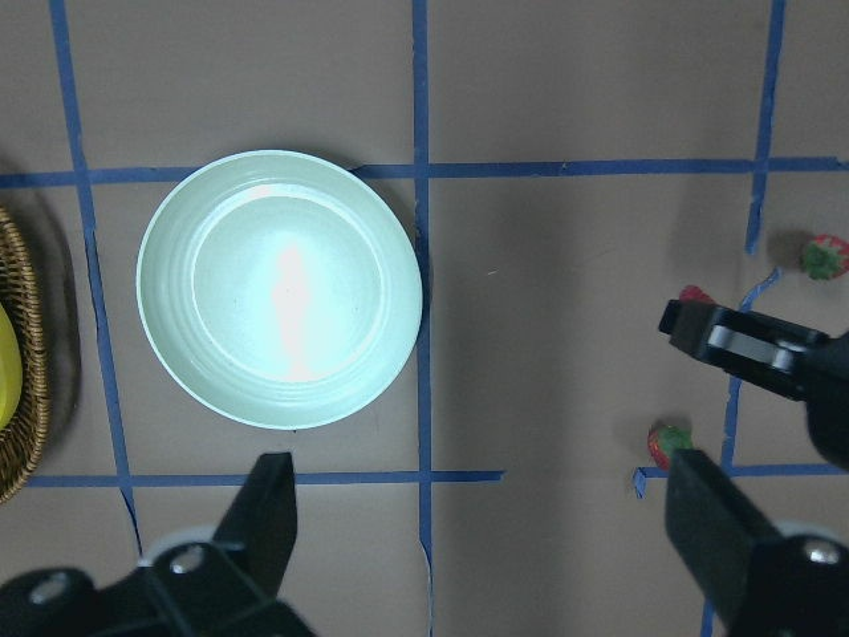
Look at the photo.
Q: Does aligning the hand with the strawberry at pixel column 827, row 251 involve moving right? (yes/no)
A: Yes
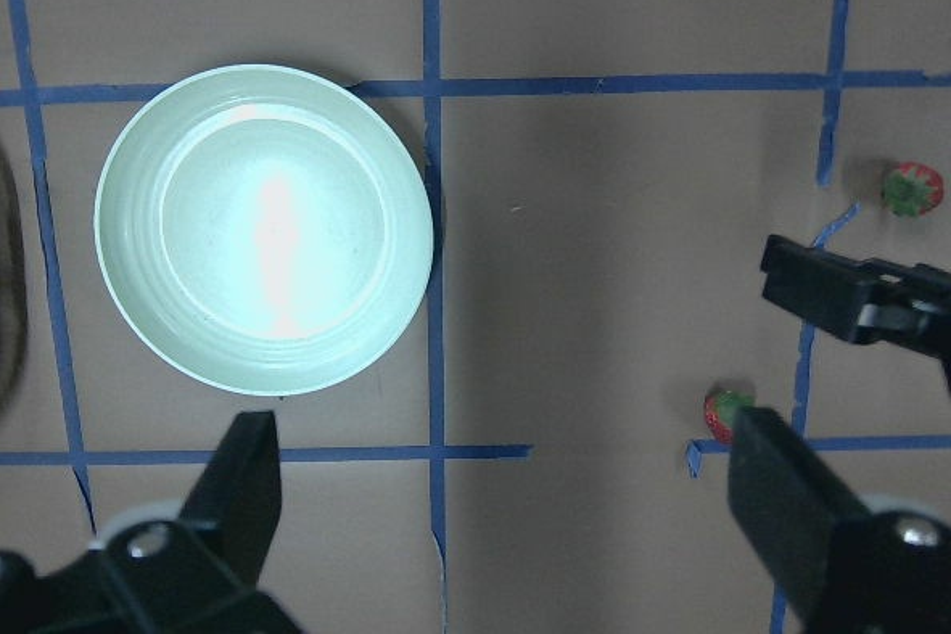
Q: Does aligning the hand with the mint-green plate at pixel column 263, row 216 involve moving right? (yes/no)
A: No
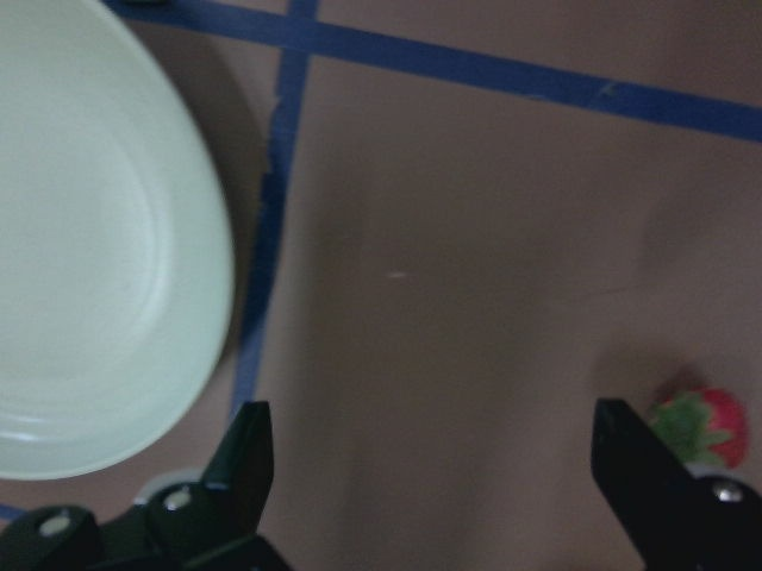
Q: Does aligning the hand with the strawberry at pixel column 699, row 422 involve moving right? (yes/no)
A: Yes
